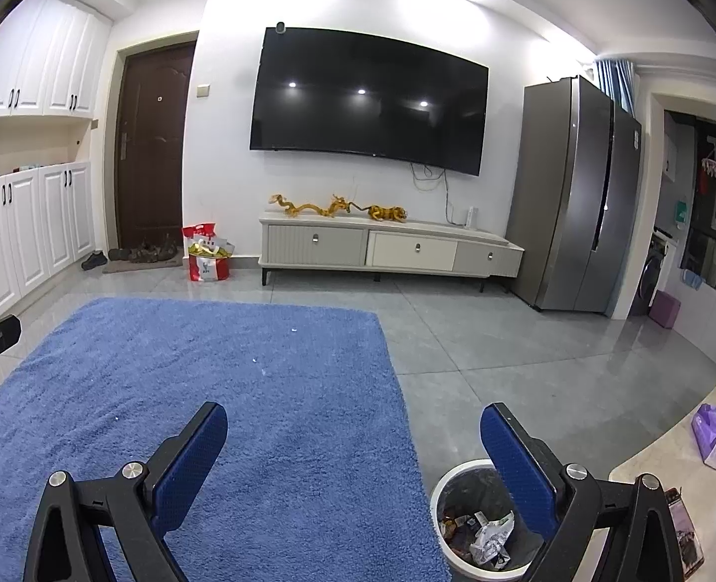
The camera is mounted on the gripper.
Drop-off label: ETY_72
Prompt: How far does the red bag near (205, 259) lie from the point of view of this shot?
Response: Somewhere near 1.75 m.

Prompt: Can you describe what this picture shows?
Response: It shows a living room with a large rug, a wall-mounted TV above a low cabinet, a tall fridge, a door and a trash bin, with two gripper arms in the foreground.

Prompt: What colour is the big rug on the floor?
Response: The rug is blue.

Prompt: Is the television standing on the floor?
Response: No, the television is mounted on the wall.

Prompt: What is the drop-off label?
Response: It is ETY_72.

Prompt: Tell which is farther away: the TV console near (387, 252) or the white trash bin near (452, 486).
Response: That's the TV console.

